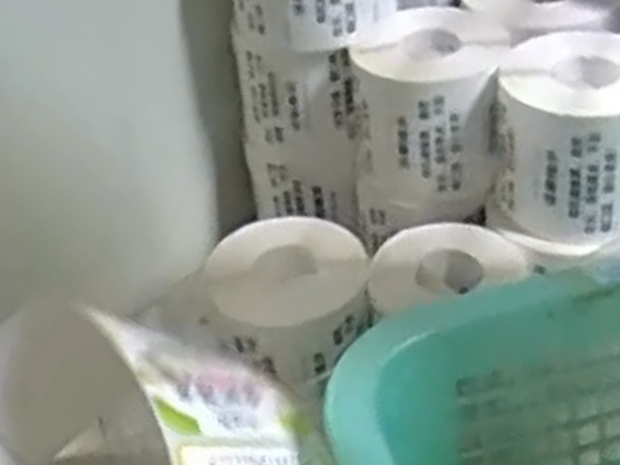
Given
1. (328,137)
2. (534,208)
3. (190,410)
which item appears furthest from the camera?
(328,137)

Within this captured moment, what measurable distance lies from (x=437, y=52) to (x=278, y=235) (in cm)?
10.4

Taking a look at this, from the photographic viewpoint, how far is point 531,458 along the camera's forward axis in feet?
1.28

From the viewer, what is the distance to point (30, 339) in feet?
1.51

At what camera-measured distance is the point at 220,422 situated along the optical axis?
340 millimetres

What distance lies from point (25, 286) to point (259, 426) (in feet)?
0.54

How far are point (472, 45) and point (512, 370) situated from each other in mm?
151

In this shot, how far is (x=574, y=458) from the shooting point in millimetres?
393

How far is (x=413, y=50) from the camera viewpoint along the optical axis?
0.44 m

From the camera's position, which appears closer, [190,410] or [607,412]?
[190,410]

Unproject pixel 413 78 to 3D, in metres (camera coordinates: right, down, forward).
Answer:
(0.042, -0.063, 0.427)

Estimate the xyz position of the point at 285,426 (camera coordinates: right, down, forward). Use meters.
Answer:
(-0.008, 0.063, 0.352)

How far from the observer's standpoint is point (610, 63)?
0.42 metres

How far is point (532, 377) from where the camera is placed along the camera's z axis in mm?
375

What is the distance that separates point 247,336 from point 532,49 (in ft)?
0.55

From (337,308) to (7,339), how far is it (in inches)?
5.79

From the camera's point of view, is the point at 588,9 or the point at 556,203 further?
the point at 588,9

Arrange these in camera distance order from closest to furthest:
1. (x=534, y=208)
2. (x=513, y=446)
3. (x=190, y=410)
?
(x=190, y=410) → (x=513, y=446) → (x=534, y=208)

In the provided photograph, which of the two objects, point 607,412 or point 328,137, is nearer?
point 607,412

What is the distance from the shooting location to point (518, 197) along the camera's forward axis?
1.416 feet

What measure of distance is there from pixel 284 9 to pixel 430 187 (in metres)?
0.10

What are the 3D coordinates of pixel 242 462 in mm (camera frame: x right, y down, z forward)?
(-21, 70, 327)

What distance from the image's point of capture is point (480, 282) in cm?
43.3
